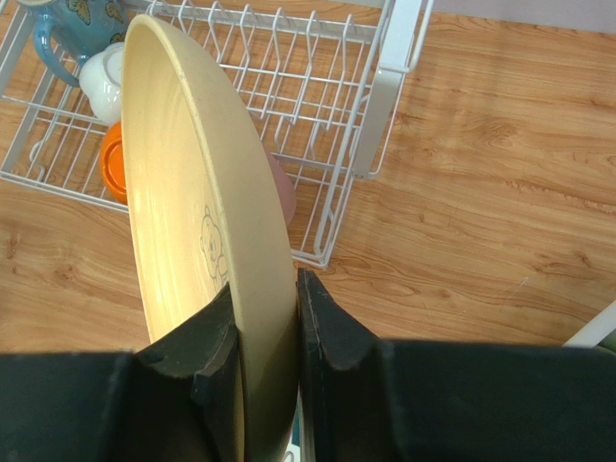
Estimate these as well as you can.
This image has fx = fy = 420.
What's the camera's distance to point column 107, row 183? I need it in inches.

approx. 15.1 inches

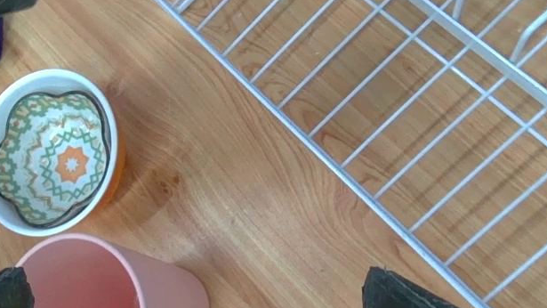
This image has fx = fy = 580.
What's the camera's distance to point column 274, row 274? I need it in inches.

approx. 15.1 inches

